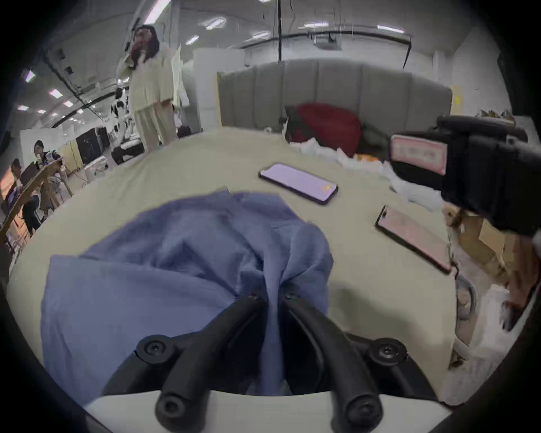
1. distance point column 201, row 87 and point column 302, row 268
A. 3.085 m
B. 5.991 m
A. 3.085 m
2. Distance, point column 384, row 329 to point column 320, row 154?
A. 0.432 m
B. 0.289 m
C. 0.647 m
A. 0.432 m
3. depth of point column 201, row 87
A. 1.926 m
B. 3.137 m
A. 1.926 m
4. Point column 320, row 154 is less than 0.65 m from camera, true?
A. No
B. Yes
B. Yes
5. Which of point column 384, row 329 and point column 333, row 131 is at the front, depth-wise?
A. point column 384, row 329
B. point column 333, row 131
A. point column 384, row 329
